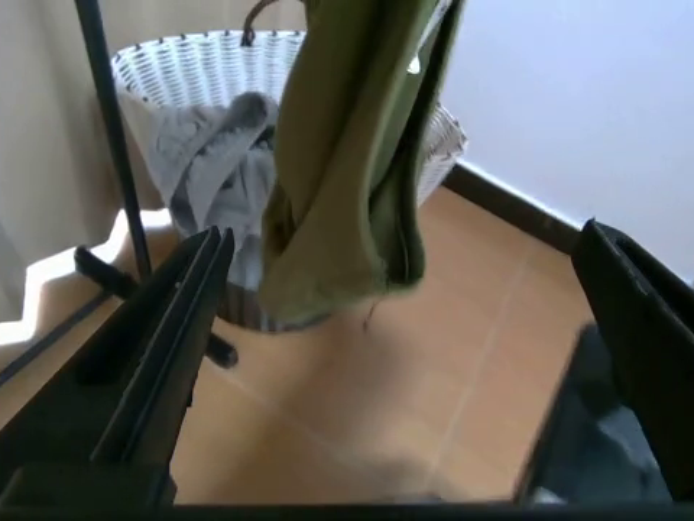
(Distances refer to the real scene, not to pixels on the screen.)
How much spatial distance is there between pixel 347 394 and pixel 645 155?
33.82 inches

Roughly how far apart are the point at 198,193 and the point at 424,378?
57.9 centimetres

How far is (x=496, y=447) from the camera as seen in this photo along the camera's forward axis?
880mm

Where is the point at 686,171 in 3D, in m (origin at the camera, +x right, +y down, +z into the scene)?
(0.764, -0.201, 1.038)

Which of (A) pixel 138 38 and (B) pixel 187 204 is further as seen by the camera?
(A) pixel 138 38

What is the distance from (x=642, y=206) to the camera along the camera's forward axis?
1132 mm

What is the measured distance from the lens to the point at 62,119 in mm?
797

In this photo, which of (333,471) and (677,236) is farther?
(677,236)

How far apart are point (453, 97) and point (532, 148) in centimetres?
24.4

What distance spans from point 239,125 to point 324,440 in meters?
0.554

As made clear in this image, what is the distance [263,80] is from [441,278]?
581 millimetres

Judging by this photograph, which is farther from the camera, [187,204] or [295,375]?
[295,375]

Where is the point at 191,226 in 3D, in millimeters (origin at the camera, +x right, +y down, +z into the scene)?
(-201, -44, 626)

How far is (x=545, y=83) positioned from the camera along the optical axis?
3.595 ft

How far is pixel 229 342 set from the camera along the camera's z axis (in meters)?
0.945

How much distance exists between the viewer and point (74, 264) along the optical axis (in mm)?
986

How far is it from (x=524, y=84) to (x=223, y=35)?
709 millimetres

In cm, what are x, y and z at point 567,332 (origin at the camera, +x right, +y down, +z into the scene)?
(51.2, 16.6, 108.9)

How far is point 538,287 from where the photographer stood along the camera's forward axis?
1.165 meters

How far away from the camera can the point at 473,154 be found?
4.274 feet

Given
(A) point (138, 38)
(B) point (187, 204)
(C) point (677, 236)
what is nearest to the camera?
(B) point (187, 204)

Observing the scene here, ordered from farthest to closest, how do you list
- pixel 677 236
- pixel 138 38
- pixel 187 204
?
1. pixel 677 236
2. pixel 138 38
3. pixel 187 204

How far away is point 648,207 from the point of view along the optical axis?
1126mm
